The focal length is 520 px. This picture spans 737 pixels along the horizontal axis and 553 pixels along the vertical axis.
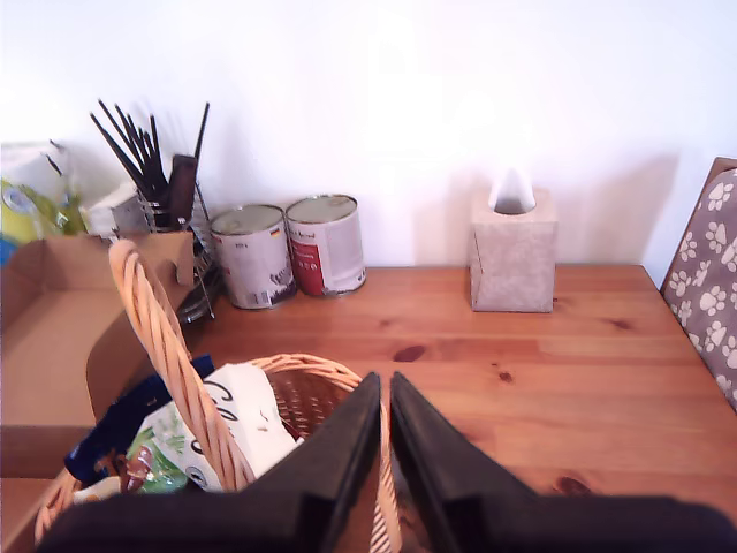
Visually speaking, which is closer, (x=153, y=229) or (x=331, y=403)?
(x=331, y=403)

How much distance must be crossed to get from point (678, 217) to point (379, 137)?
0.41 m

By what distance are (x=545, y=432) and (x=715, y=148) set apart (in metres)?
0.44

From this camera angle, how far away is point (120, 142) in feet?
2.38

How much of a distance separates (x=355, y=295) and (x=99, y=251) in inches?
12.53

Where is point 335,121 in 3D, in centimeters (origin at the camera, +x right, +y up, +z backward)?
(-5.4, 21.0, -69.5)

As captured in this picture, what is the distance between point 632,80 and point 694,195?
17.6 centimetres

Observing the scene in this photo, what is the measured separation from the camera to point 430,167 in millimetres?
708

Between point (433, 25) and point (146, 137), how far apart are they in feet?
1.21

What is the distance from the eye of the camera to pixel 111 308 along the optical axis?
1.879 feet

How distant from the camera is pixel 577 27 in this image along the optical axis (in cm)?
59.9

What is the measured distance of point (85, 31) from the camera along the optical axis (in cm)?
67.8

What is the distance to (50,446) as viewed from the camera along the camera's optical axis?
1.501ft

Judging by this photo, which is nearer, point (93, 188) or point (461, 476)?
point (461, 476)

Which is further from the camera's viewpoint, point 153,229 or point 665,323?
point 153,229

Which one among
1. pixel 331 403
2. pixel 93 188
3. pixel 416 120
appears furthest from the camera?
pixel 93 188

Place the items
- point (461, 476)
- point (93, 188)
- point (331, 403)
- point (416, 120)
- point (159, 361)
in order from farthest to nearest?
point (93, 188) → point (416, 120) → point (331, 403) → point (159, 361) → point (461, 476)

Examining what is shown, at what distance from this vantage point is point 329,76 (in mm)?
666

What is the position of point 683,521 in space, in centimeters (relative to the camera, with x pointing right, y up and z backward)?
(3.1, -2.5, -5.3)

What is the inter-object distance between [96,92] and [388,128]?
407 millimetres

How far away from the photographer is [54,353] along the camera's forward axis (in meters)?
0.52

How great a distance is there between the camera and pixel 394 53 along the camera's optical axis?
2.101ft

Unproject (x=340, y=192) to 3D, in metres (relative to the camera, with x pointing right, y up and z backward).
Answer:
(-0.052, 0.124, -0.747)
